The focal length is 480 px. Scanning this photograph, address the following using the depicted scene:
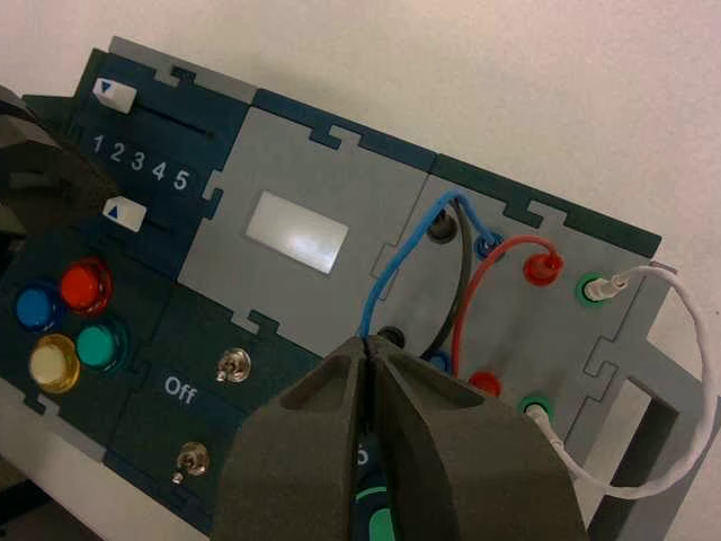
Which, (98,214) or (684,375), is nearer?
(684,375)

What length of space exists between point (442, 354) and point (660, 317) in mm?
149

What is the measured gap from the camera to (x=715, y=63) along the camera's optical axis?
27.8 cm

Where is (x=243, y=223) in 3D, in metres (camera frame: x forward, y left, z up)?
(0.237, 0.058, 0.023)

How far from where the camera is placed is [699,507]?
267mm

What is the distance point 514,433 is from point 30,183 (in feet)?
0.727

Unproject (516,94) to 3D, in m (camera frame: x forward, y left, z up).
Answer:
(0.299, -0.096, 0.109)

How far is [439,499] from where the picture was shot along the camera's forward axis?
0.242 ft

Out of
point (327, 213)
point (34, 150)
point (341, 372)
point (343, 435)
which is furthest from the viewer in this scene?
point (327, 213)

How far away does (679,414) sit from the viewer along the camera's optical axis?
19.2 cm

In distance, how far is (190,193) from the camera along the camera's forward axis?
244 millimetres

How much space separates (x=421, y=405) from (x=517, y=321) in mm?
129

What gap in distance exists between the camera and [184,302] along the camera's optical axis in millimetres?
241

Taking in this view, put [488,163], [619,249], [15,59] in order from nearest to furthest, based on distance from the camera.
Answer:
[619,249], [488,163], [15,59]

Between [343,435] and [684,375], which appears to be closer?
[343,435]

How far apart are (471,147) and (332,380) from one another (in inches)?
9.28

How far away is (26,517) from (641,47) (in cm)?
69.1

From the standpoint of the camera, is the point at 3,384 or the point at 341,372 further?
the point at 3,384

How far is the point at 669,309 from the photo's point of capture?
27.6 cm

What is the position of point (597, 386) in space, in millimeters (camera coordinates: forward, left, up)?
(199, -96, -47)

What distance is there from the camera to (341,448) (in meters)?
0.075

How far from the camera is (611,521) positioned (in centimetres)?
20.4

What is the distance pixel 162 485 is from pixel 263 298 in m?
0.110
